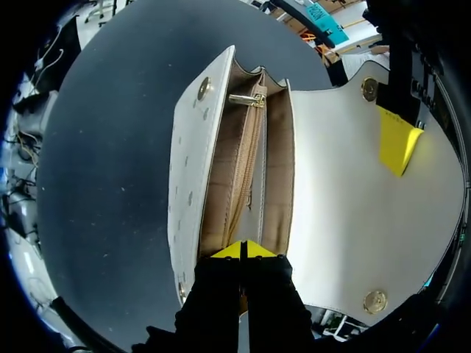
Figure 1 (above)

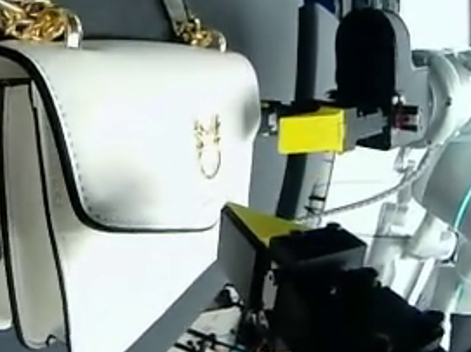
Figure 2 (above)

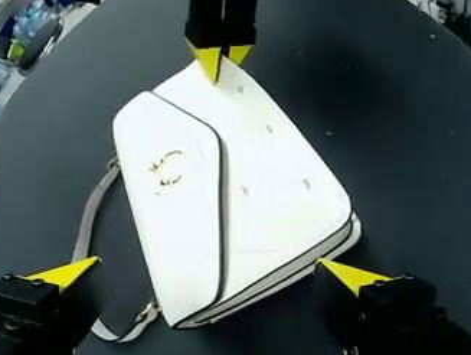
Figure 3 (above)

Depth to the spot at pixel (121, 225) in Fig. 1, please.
roughly 133 millimeters
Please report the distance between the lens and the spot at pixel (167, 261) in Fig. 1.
roughly 160 millimeters
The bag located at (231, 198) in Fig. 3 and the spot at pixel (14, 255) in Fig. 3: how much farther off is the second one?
roughly 163 millimeters
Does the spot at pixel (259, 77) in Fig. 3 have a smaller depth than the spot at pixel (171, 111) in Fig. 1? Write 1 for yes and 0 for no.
0
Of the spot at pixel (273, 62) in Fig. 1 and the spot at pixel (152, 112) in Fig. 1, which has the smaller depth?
the spot at pixel (152, 112) in Fig. 1
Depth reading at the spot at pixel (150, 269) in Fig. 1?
roughly 147 millimeters
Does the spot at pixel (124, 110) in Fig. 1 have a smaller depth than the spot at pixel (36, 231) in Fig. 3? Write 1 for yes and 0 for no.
1
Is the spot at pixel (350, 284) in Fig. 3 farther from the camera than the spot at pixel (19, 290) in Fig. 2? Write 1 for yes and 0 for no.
0
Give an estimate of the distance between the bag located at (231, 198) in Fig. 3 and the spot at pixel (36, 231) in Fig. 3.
roughly 308 millimeters
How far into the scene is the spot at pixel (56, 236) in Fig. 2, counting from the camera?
roughly 102 millimeters
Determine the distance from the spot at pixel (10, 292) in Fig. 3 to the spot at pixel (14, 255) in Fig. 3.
roughly 388 millimeters
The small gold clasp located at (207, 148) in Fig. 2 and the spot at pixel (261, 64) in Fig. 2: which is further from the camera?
the spot at pixel (261, 64) in Fig. 2
